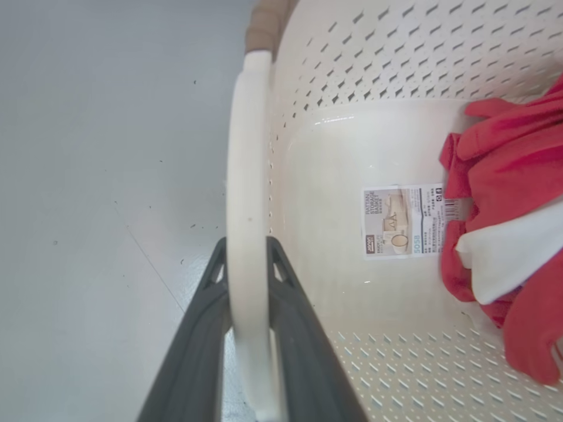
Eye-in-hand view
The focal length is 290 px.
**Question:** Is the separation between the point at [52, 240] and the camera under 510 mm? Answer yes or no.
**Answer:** yes

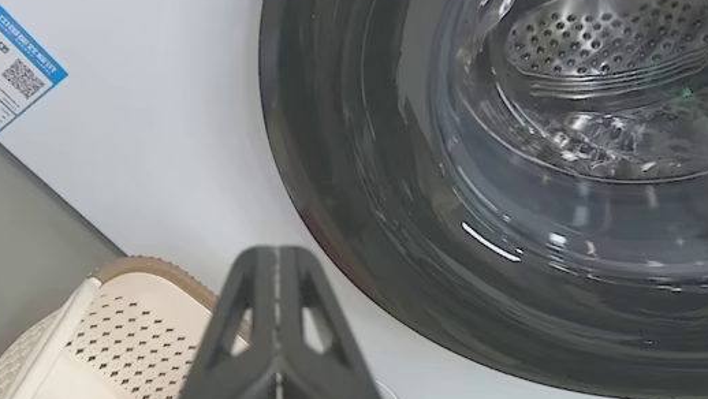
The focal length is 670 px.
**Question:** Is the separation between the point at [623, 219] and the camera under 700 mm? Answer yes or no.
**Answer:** yes

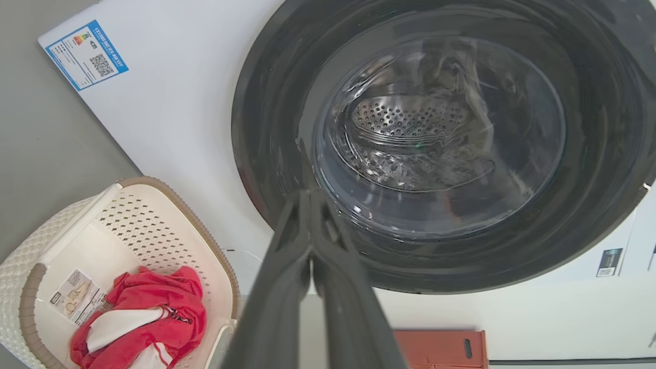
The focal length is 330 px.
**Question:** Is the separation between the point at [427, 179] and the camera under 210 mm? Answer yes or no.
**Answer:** no

